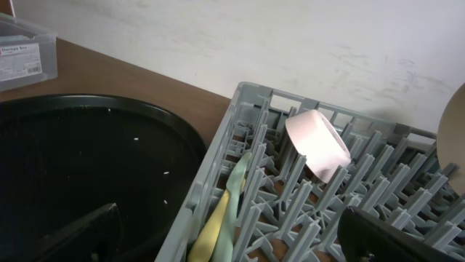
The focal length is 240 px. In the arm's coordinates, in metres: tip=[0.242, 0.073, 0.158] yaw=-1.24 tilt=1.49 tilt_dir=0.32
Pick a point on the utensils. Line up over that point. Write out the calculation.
Utensils: pixel (225, 204)
Going straight down, the gripper lands: below the picture
Error right in the picture ≈ 0.023 m
Error up in the picture ≈ 0.138 m
Picture right, in the arm's axes = (cos(yaw), sin(yaw)) = (cos(-1.24), sin(-1.24)) = (0.325, -0.946)
Picture up, in the arm's axes = (-sin(yaw), cos(yaw)) = (0.946, 0.325)
Move = error right × picture right + error up × picture up = 0.023 × (0.325, -0.946) + 0.138 × (0.946, 0.325) = (0.138, 0.023) m
Goal = tip + move = (0.242, 0.073) + (0.138, 0.023) = (0.380, 0.096) m
Length of the move = √(0.138² + 0.023²) = 0.140 m
Lined up before moving (within 0.02 m)? 0.140 ≥ 0.02, so no
